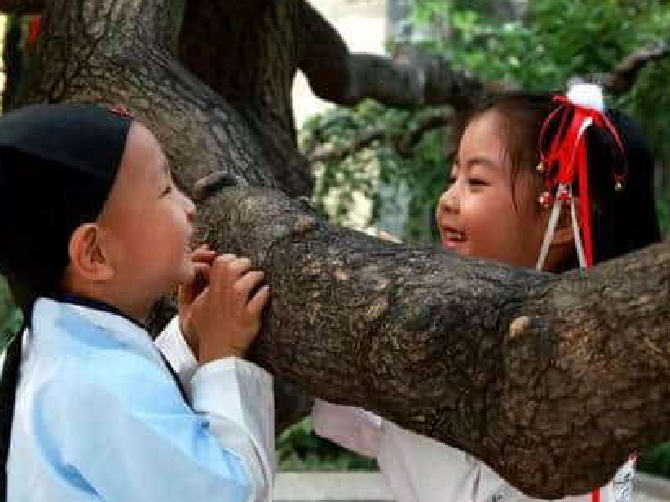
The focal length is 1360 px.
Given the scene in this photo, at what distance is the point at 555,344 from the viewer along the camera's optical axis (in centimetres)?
122

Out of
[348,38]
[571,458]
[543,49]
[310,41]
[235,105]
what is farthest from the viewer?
[348,38]

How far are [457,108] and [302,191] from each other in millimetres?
1891

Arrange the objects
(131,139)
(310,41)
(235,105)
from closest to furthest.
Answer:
(131,139) < (235,105) < (310,41)

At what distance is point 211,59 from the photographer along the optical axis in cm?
299

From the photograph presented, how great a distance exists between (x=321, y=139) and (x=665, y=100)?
4.67 ft

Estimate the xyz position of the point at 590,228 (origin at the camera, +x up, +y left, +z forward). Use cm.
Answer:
(3, -36, 192)

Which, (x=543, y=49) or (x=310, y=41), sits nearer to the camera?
(x=310, y=41)

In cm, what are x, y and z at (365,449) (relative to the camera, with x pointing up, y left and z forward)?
(-27, -4, 183)

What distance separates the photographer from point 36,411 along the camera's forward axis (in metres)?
1.51

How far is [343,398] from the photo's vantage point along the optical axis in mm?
1494

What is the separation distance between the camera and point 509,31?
647cm

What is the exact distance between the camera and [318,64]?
12.7ft

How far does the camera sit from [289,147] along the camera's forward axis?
3006 mm

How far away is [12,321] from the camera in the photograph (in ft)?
23.2

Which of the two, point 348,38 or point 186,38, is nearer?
point 186,38

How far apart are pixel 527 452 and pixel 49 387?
0.54 meters

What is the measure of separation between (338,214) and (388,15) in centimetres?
249

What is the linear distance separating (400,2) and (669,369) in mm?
7208

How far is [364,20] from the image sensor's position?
820 cm

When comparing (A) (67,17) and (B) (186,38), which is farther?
(B) (186,38)

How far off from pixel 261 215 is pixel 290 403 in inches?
37.3

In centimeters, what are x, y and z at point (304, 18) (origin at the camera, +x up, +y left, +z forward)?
(58, 8, 337)
